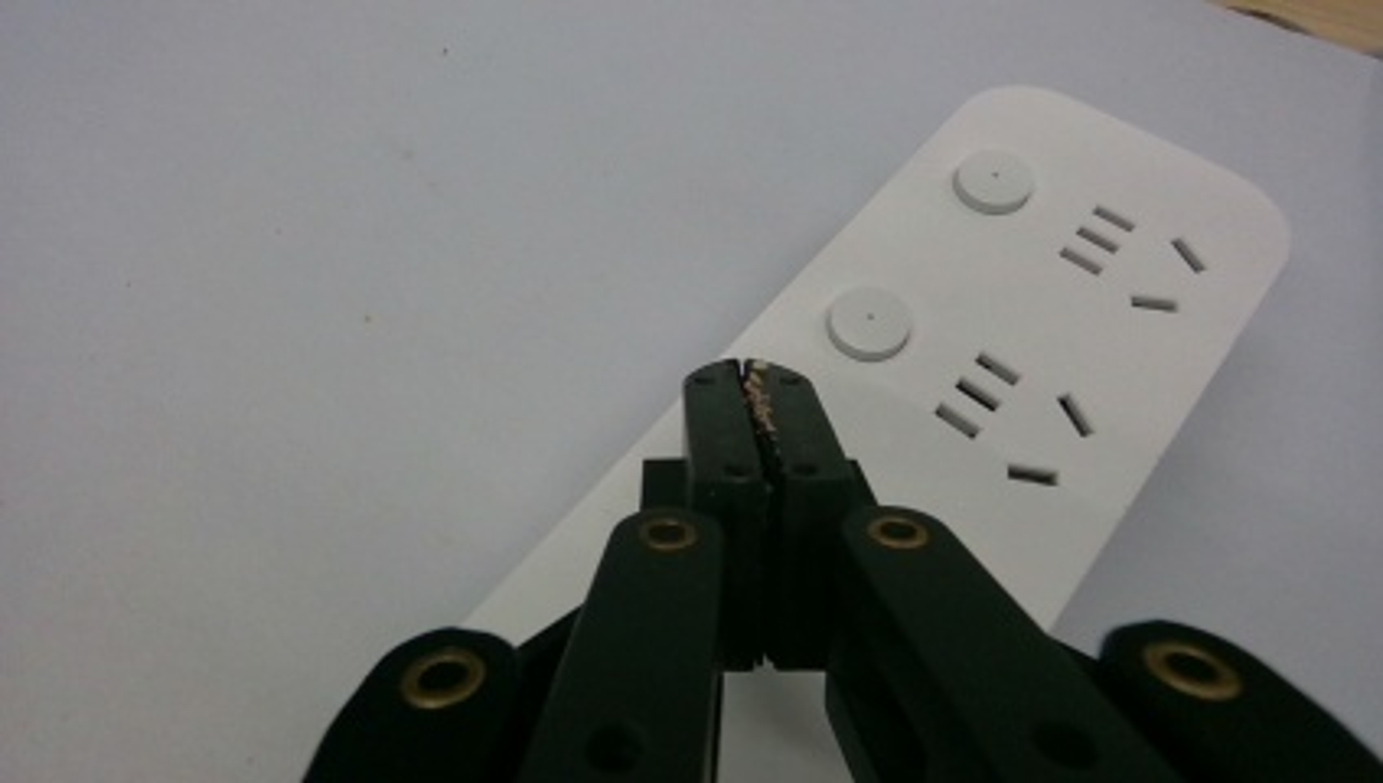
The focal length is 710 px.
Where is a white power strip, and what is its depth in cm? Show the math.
Location: (1006, 324)
Edge pixels: (876, 196), (1175, 427)
Apparent size = sqrt((1175 - 876)^2 + (427 - 196)^2) = 378 px
True size ≈ 6.8 cm
Distance = focal length * true size / apparent size = 710 * 6.8 / 378 = 12.8 cm
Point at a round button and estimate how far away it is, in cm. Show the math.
Location: (993, 174)
Edge pixels: (970, 158), (1018, 206)
Apparent size = sqrt((1018 - 970)^2 + (206 - 158)^2) = 68 px
True size ≈ 1.4 cm
Distance = focal length * true size / apparent size = 710 * 1.4 / 68 = 14.6 cm
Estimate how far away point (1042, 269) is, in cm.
13.3
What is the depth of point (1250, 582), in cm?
13.3
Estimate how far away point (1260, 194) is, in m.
0.137
